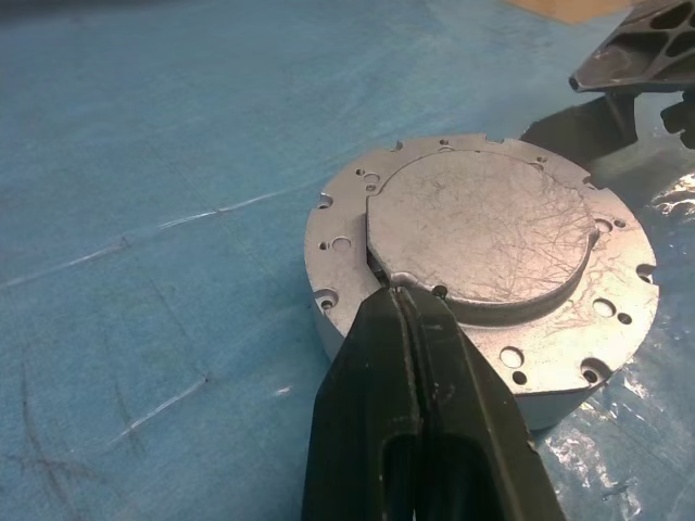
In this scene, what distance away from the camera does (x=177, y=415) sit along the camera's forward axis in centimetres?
11.9

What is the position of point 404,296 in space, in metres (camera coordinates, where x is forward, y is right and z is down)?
(0.096, 0.013, 0.007)

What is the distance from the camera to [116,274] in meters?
0.15

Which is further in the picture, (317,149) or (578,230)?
(317,149)

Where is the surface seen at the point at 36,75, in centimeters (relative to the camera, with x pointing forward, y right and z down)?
(25.8, -19.0, -11.7)

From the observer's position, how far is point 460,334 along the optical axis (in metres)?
0.08

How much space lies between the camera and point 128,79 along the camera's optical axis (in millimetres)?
258

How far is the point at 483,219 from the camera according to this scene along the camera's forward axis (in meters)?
0.12

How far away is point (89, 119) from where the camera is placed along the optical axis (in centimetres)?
22.5

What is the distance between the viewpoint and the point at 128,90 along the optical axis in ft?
0.82

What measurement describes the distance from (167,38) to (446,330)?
1.050ft

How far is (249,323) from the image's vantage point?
0.14 m

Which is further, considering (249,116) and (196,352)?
(249,116)

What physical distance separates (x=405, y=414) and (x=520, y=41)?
1.121ft

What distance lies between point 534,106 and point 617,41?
99mm

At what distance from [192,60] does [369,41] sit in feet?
0.41

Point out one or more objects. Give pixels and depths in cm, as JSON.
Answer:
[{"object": "lid", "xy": [478, 232], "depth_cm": 11.6}]

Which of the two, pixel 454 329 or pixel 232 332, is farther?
pixel 232 332
